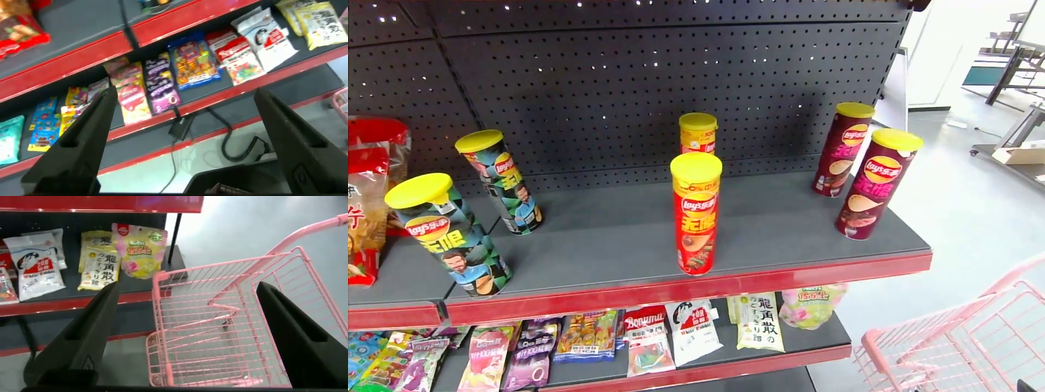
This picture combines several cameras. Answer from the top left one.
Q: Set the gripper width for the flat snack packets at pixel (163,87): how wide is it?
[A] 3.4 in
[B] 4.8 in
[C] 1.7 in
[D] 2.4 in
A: B
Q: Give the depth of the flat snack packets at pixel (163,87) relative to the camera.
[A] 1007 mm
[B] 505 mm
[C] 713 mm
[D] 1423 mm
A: C
